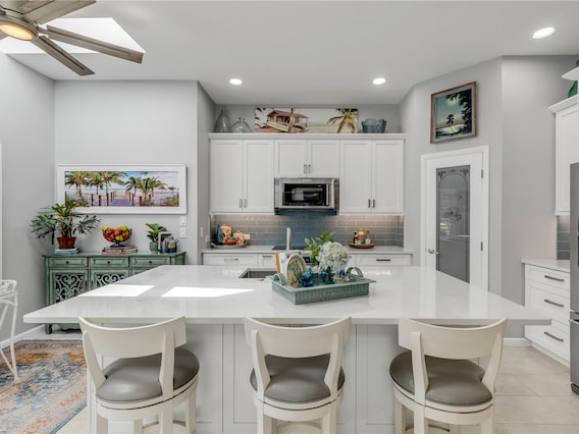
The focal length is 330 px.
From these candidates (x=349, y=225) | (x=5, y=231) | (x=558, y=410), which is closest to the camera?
(x=558, y=410)

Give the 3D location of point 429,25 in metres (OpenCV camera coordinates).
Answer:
(1.20, -1.64, 2.81)

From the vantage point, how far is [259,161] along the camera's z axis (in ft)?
15.2

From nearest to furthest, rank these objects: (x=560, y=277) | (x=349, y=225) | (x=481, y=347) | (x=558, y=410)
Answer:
(x=481, y=347)
(x=558, y=410)
(x=560, y=277)
(x=349, y=225)

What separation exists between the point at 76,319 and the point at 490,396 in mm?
1878

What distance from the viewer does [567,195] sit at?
10.5 ft

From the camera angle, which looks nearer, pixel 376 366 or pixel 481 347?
pixel 481 347

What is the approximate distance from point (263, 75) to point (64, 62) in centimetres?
196

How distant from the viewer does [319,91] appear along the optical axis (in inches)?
171

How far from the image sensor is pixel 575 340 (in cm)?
243

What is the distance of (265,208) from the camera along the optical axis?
464cm

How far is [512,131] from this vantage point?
3.33 m

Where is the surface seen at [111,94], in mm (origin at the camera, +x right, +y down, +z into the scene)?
(-2152, -1493, 4146)

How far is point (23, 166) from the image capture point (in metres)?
3.77

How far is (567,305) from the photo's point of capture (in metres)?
2.82

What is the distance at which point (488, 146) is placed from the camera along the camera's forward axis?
11.3 feet

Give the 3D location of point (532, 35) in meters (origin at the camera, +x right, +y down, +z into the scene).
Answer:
(2.20, -1.65, 2.93)

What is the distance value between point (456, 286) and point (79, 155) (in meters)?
4.36

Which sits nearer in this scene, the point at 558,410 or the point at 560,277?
the point at 558,410

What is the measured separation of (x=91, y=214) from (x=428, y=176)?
4157 millimetres

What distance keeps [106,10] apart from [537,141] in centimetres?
413

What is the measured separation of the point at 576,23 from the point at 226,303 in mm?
3637

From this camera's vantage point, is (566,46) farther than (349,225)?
No
